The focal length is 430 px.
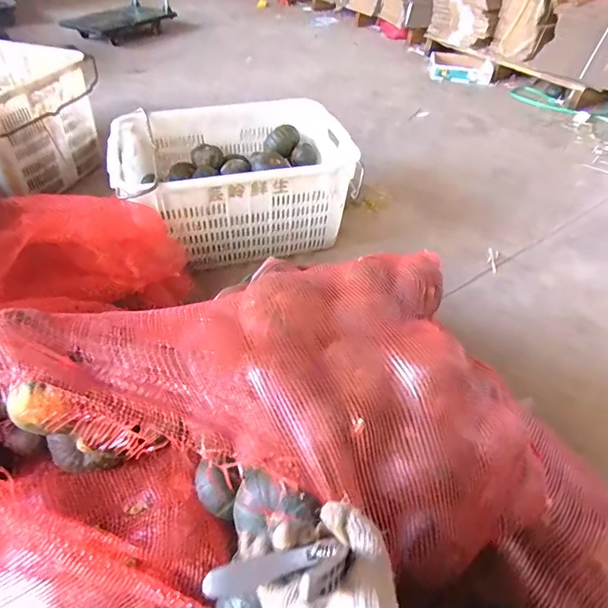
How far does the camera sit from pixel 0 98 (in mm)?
1081

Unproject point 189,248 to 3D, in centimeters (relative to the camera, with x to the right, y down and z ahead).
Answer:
(-28.8, -14.0, 107.8)

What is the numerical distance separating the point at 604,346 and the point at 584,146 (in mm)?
1037

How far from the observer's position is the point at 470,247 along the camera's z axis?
4.077ft

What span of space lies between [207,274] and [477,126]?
1363 mm

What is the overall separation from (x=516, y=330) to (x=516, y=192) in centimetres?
64.5

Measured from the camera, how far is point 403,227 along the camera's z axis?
1322 mm

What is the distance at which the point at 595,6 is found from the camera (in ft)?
5.339

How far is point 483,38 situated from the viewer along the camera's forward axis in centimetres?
206.3

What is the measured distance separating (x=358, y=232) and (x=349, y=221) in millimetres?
56

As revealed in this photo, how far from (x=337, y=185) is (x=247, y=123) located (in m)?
0.438

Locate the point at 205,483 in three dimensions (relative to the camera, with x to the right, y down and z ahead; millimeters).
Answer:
(-118, 216, 516)

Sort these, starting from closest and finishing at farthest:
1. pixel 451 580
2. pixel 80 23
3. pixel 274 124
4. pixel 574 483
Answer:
1. pixel 451 580
2. pixel 574 483
3. pixel 274 124
4. pixel 80 23

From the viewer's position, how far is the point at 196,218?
1027mm

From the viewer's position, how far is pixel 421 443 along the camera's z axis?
0.468 m

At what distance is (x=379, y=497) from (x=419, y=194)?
118.4 centimetres

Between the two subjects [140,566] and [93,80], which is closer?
[140,566]

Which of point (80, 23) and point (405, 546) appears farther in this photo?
point (80, 23)

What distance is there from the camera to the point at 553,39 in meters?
1.818

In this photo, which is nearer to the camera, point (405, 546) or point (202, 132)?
point (405, 546)

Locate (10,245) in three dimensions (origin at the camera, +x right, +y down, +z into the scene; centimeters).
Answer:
(-53.0, -10.5, 77.2)

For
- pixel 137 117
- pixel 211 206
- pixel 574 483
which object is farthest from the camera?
pixel 137 117

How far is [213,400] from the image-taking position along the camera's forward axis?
0.481 m
